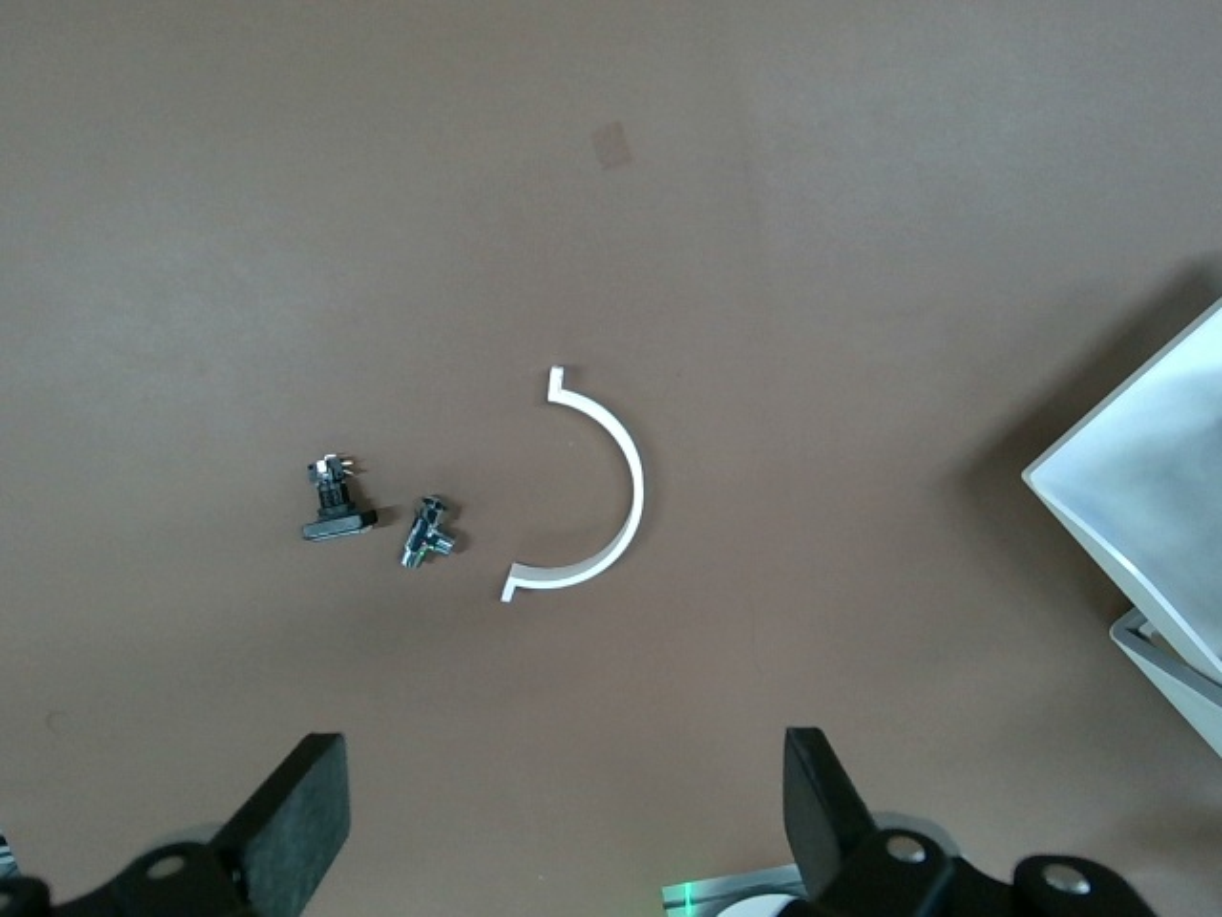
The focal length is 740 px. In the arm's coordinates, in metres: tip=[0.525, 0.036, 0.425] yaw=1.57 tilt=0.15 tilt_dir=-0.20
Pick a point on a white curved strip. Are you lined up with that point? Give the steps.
White curved strip: pixel (524, 577)
Spot straight below the gripper: (619, 417)
Gap right in the picture ≈ -0.080 m
Gap up in the picture ≈ -0.130 m
Picture right, in the arm's axes = (cos(yaw), sin(yaw)) = (cos(1.57), sin(1.57)) = (0.001, 1.000)
Picture up, in the arm's axes = (-sin(yaw), cos(yaw)) = (-1.000, 0.001)
Move = gap right × picture right + gap up × picture up = -0.080 × (0.001, 1.000) + (-0.130) × (-1.000, 0.001) = (0.130, -0.080) m
Target = tip + move = (0.525, 0.036) + (0.130, -0.080) = (0.655, -0.044) m
Length of the move = √(0.130² + (-0.080)²) = 0.153 m
Lined up (within 0.02 m)? 0.153 ≥ 0.02, so no
